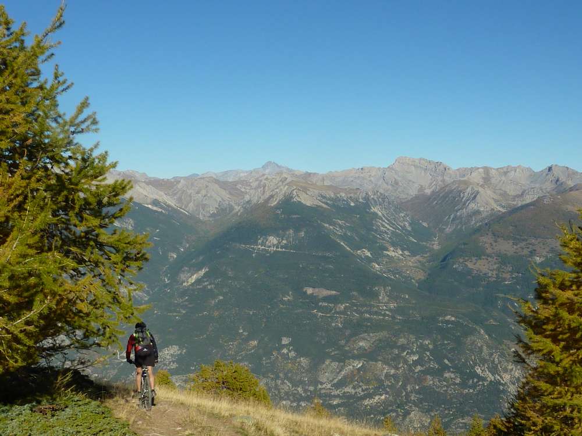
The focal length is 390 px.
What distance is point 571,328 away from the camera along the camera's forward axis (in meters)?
17.0

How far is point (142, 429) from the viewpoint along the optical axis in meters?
13.8

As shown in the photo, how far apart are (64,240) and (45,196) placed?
72.9 inches

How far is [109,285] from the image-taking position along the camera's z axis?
46.8 feet

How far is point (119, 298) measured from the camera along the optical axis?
45.6 ft

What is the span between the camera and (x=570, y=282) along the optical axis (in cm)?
1847

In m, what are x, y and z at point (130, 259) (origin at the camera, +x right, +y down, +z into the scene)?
(-6.10, 1.58, 14.95)

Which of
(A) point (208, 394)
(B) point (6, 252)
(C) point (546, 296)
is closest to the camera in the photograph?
(B) point (6, 252)

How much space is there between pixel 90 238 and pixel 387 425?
62.3m

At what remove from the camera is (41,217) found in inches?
334

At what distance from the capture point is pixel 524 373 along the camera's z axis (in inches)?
788

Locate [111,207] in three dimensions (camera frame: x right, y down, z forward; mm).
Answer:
(-7306, -438, 15984)

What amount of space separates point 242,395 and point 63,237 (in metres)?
32.0

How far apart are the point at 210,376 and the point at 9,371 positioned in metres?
37.3

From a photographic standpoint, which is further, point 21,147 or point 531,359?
point 531,359

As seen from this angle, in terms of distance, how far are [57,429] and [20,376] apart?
3118mm

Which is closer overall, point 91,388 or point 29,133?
point 29,133

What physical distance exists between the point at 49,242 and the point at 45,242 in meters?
0.51

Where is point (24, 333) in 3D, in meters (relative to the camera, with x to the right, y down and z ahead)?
(-7.33, 3.20, 10.81)

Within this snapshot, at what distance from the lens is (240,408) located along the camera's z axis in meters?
19.3

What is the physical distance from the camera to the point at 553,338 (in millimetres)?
17734

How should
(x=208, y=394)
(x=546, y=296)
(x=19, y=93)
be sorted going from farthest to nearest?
(x=208, y=394) > (x=546, y=296) > (x=19, y=93)
